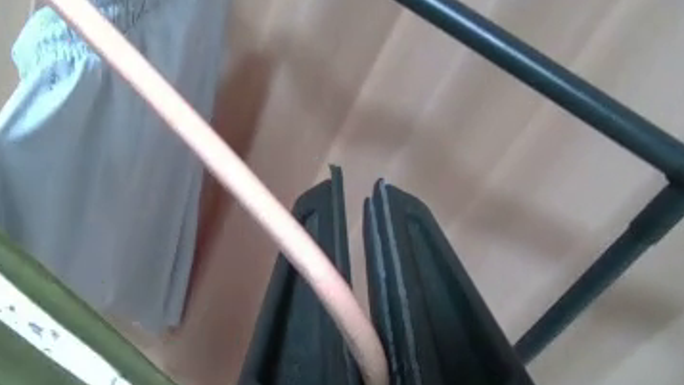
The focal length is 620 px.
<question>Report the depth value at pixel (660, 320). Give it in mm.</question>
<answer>Maybe 771 millimetres.</answer>
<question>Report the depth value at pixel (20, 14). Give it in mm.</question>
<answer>Maybe 875 millimetres.</answer>
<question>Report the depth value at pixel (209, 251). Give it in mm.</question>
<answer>Maybe 976 millimetres.</answer>
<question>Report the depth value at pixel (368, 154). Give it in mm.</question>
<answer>Maybe 773 millimetres.</answer>
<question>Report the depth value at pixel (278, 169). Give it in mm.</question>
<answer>Maybe 834 millimetres.</answer>
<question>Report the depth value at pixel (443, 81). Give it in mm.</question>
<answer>Maybe 690 millimetres.</answer>
